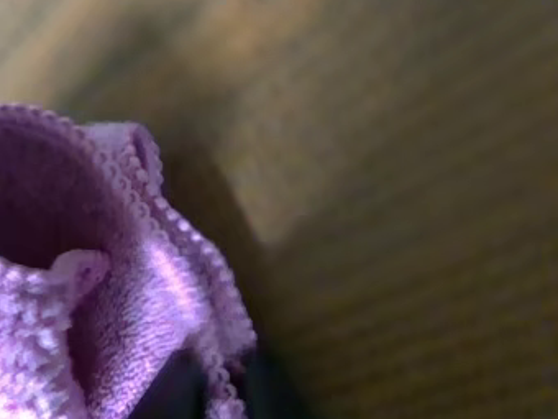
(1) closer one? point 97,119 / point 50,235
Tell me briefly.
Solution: Point 50,235, it seems.
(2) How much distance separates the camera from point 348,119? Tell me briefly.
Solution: Maybe 9 centimetres.
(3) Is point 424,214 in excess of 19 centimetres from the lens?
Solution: Nope.
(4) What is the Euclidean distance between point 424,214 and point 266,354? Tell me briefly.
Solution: Roughly 3 centimetres.
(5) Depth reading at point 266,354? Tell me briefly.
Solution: 9 centimetres from the camera.
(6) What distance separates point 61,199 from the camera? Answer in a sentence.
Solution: It's about 9 centimetres away.
